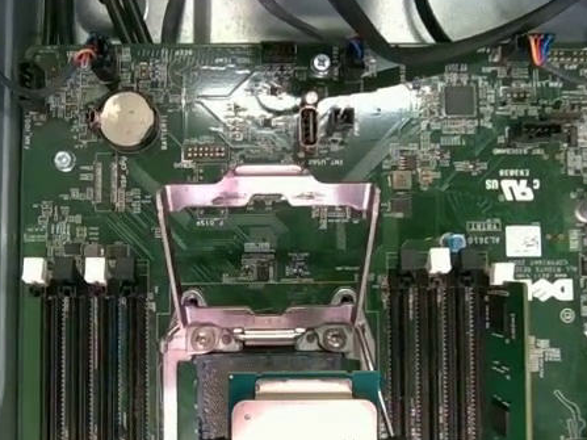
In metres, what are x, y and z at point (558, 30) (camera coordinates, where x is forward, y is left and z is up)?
(0.217, -0.108, 0.077)

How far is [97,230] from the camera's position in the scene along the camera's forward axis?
189mm

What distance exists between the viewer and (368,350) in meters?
0.186

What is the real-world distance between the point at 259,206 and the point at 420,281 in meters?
0.064

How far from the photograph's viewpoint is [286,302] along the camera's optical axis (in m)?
0.190

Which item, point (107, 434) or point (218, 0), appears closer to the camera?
point (107, 434)

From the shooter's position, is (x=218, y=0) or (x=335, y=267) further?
(x=218, y=0)

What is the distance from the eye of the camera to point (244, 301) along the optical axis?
0.189 m

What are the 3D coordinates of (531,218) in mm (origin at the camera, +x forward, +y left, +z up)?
(198, -89, 0)

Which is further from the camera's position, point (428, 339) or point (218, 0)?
point (218, 0)

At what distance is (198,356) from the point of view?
182mm

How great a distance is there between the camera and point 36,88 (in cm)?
18.4

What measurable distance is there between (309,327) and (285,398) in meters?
0.038

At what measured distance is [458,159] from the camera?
0.198 m

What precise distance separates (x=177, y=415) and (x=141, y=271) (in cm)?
5.4

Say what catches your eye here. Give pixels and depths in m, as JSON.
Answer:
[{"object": "socket", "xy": [206, 397], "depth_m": 0.180}]

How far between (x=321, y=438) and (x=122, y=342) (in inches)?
3.14

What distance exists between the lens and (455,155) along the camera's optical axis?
0.198 m
